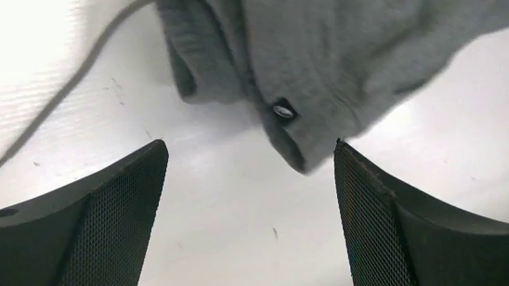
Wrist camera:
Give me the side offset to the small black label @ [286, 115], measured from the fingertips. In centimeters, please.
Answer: right 2.0 cm
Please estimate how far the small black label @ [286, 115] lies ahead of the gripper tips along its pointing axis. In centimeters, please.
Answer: 6.0 cm
